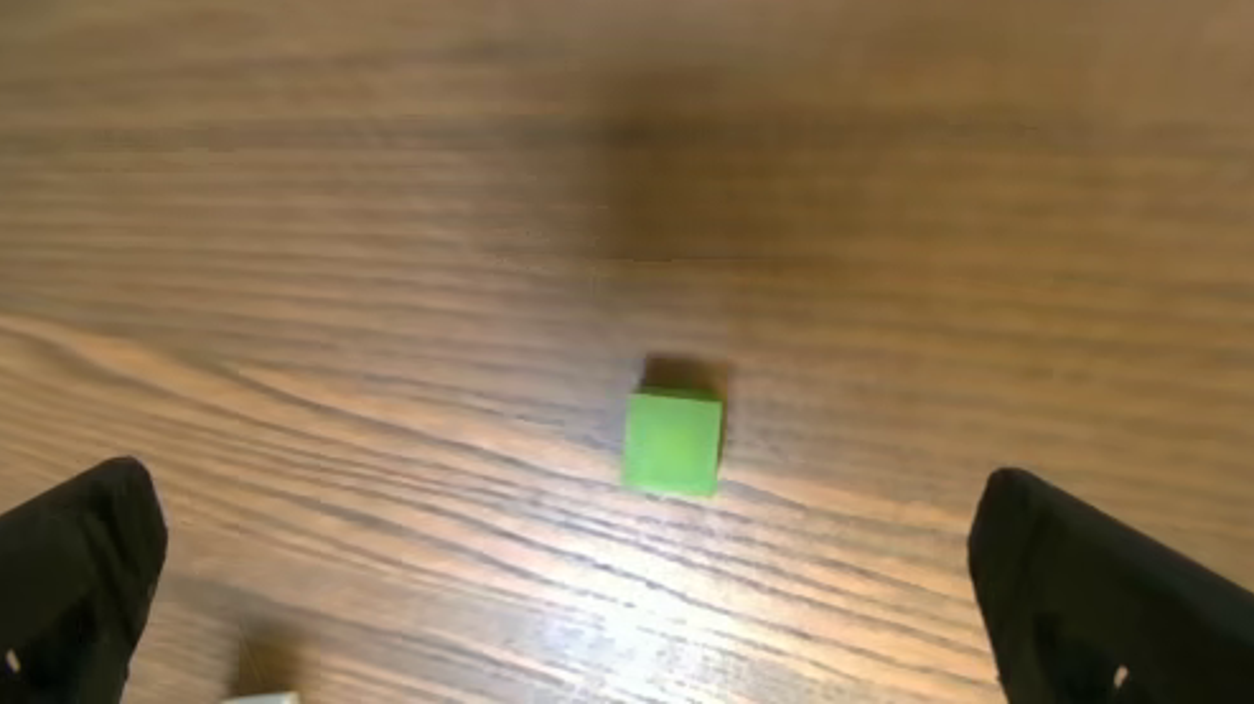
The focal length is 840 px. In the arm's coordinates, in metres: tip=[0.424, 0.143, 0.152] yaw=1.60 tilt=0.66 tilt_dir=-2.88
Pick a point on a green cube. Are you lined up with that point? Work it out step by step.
Green cube: at (672, 438)
Spot straight below the gripper: (653, 433)
Offset right in the picture ≈ 0.005 m
Offset up in the picture ≈ -0.001 m
Picture right, in the arm's axes = (cos(yaw), sin(yaw)) = (cos(1.60), sin(1.60)) = (-0.029, 1.000)
Picture up, in the arm's axes = (-sin(yaw), cos(yaw)) = (-1.000, -0.029)
Move = offset right × picture right + offset up × picture up = 0.005 × (-0.029, 1.000) + (-0.001) × (-1.000, -0.029) = (0.001, 0.005) m
Target = tip + move = (0.424, 0.143) + (0.001, 0.005) = (0.425, 0.148) m
Length of the move = √(0.001² + 0.005²) = 0.005 m
Lined up (within 0.02 m)? 0.005 < 0.02, so yes
